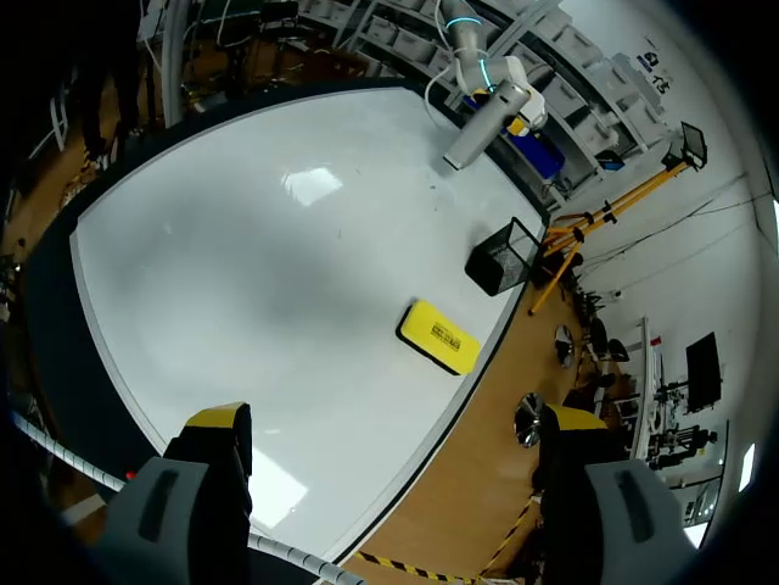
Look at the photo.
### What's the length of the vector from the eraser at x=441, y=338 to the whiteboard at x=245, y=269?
A string stretched from the eraser to the whiteboard would measure 24.5 cm.

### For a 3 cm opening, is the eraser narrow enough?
No

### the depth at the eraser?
The z-distance from the camera to the eraser is 30.7 cm.

